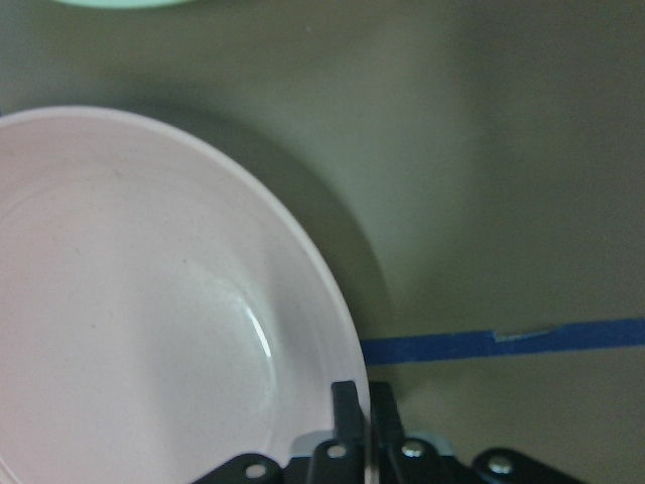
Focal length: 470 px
farther from viewpoint the spot at pixel <73, 449> vs the spot at pixel <575, 287> ... The spot at pixel <73, 449>.
the pink plate at pixel <152, 301> depth ... 7.5 in.
the spot at pixel <402, 167> distance from lens ... 6.6 in.
depth reading for the spot at pixel <151, 367> ... 7.7 in.
the spot at pixel <441, 340> camera depth ... 6.9 in.
